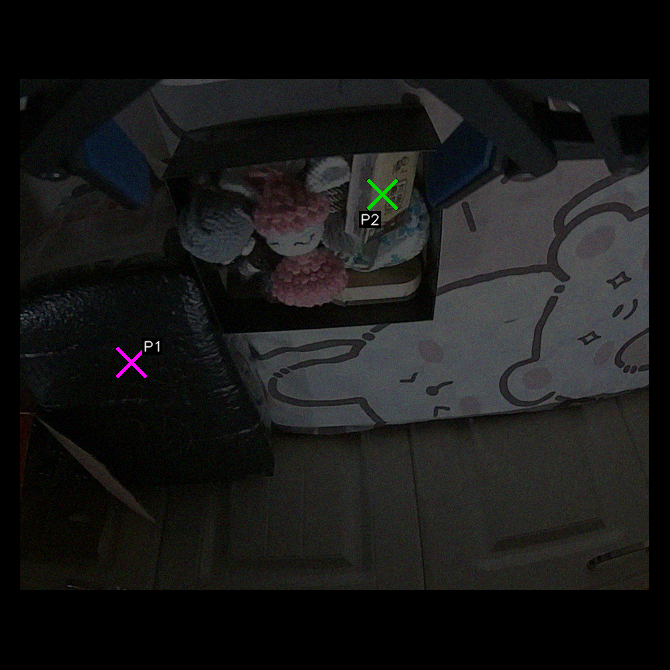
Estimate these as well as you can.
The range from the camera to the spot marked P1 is 44.4 cm.
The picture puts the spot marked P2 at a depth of 33.0 cm.
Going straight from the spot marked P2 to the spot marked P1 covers 29.0 cm.
